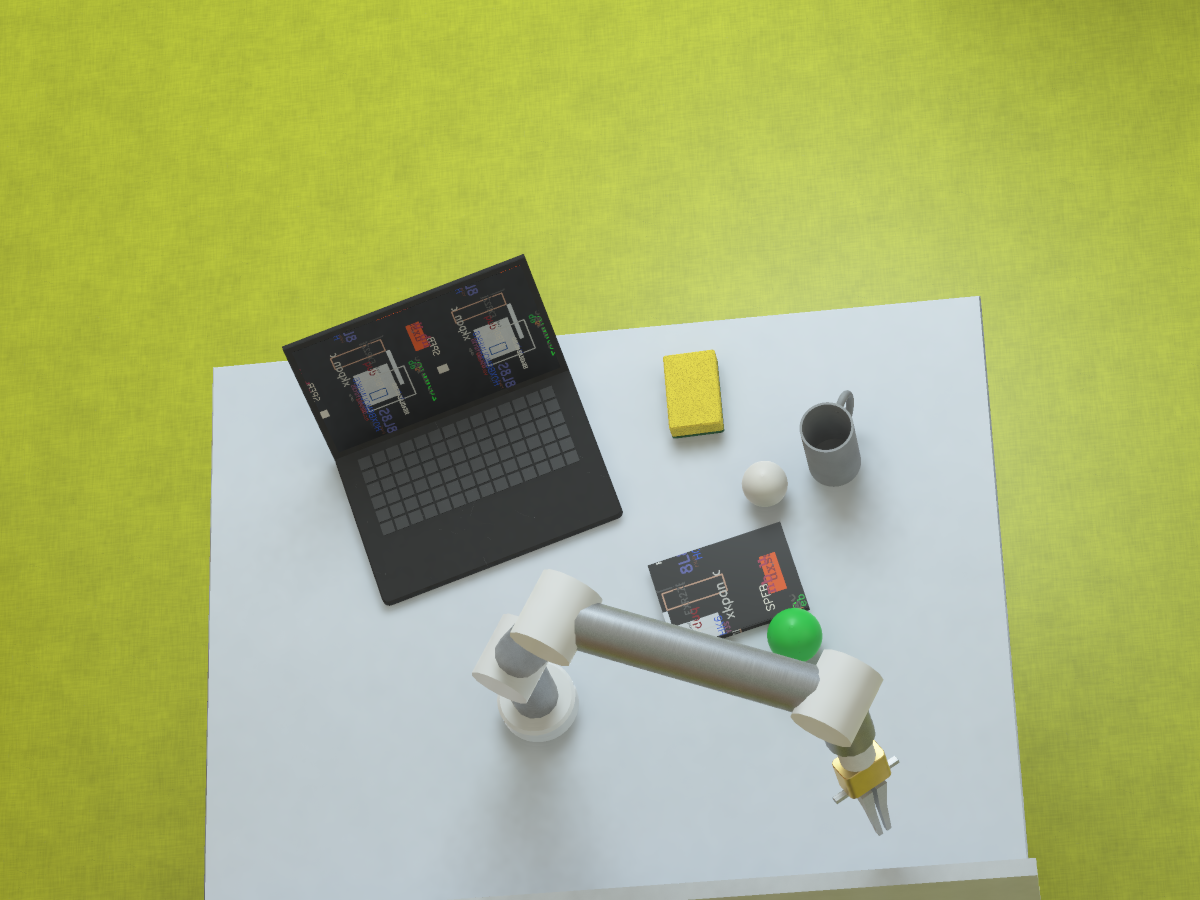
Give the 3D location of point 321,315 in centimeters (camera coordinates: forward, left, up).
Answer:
(496.2, 42.6, 20.6)

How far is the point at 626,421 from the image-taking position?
160.64 inches

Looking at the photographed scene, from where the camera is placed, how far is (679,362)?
4.064 meters

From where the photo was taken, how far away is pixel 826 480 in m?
3.988

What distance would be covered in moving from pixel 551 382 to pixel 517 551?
23.0 cm

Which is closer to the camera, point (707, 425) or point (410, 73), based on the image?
point (707, 425)

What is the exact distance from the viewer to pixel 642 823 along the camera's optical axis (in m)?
3.875

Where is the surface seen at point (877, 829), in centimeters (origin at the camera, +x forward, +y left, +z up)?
(365.9, -31.3, -42.8)

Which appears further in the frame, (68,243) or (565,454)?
(68,243)

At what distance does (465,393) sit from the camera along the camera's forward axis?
4.090m

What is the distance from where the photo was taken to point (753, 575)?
12.999 feet

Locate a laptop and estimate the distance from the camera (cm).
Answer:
(455,430), 409.8 cm

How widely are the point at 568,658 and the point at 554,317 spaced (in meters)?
1.472

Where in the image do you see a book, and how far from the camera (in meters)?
(730,583), 3.963 meters

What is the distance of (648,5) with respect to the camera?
5084 millimetres

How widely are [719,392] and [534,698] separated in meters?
0.478

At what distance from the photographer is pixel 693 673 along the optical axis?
348.1 centimetres

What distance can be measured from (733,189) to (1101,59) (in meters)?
0.592
